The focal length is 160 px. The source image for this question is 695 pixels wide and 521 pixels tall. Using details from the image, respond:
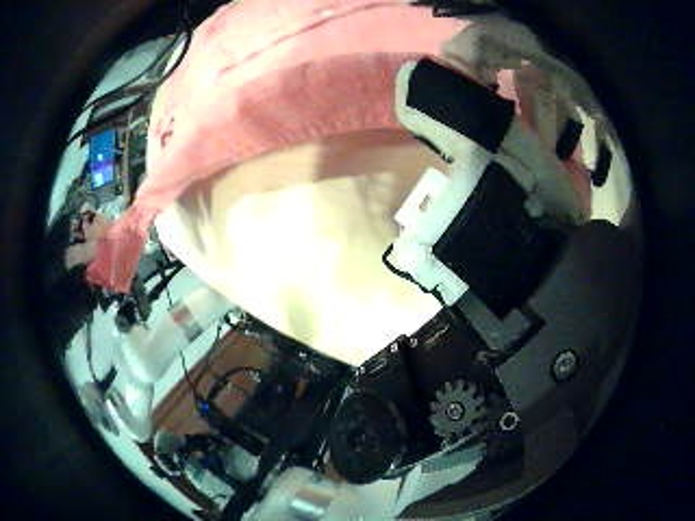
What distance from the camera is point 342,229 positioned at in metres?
0.14

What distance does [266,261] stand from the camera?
0.20 meters

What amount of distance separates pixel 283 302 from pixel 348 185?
183mm

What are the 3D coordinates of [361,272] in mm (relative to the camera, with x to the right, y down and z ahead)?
(19, 16, 156)

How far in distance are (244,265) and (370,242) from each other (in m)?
0.19

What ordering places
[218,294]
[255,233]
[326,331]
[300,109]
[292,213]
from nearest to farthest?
[300,109], [292,213], [255,233], [326,331], [218,294]

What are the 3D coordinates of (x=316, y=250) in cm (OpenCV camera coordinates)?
(-2.6, -0.5, 16.3)

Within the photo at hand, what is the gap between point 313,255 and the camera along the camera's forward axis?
16.6 cm

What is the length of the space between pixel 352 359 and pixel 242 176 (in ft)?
0.96

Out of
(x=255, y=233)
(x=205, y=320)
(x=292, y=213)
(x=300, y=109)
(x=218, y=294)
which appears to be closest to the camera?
(x=300, y=109)

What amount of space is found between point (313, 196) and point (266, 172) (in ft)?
0.19

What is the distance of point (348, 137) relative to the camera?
10.8cm

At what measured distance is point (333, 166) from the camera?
0.398 ft

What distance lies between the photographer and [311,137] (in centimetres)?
11.5

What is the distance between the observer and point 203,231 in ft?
0.75

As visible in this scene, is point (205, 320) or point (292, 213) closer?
point (292, 213)

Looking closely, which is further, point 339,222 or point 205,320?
point 205,320

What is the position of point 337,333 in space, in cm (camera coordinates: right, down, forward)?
(-0.5, 10.6, 21.1)

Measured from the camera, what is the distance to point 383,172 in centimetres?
11.1

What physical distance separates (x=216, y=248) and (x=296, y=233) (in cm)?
18.0

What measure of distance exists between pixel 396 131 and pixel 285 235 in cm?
13.9

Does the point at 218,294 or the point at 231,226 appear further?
the point at 218,294

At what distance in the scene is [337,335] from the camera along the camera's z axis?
0.21 meters
